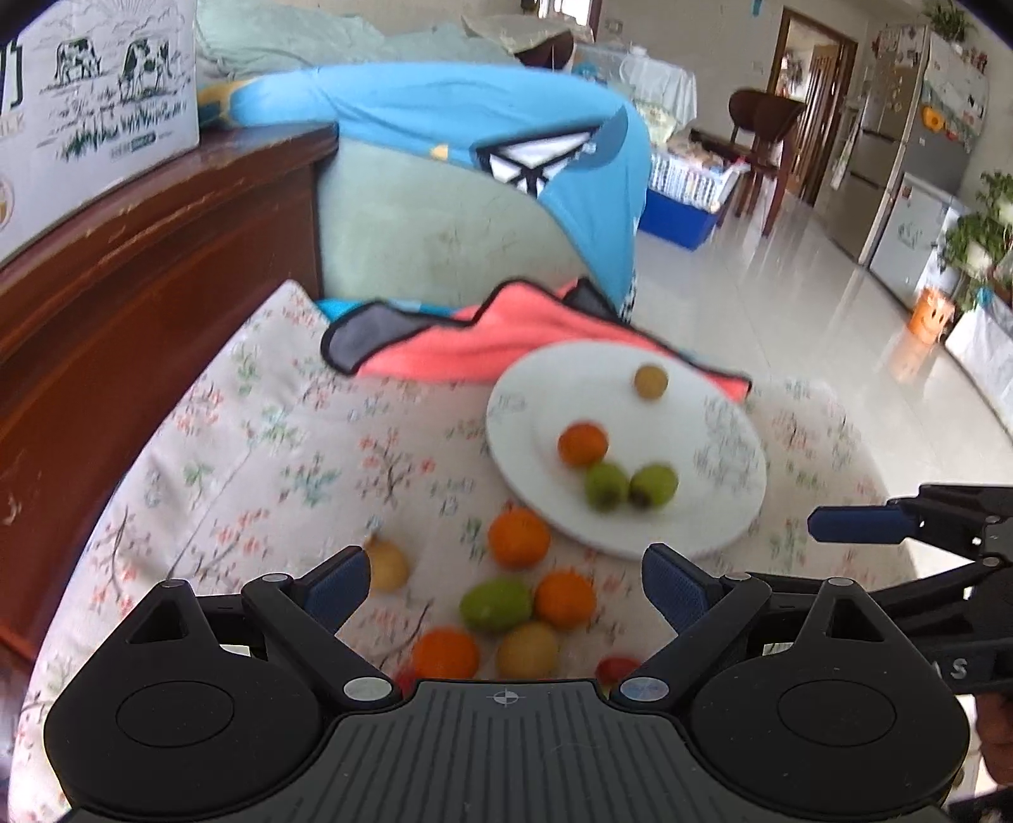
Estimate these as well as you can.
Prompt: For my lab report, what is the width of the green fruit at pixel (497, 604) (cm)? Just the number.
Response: 3.4

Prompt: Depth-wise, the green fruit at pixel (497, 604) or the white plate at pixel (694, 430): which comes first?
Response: green fruit

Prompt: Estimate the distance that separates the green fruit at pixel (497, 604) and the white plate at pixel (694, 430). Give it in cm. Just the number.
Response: 21.6

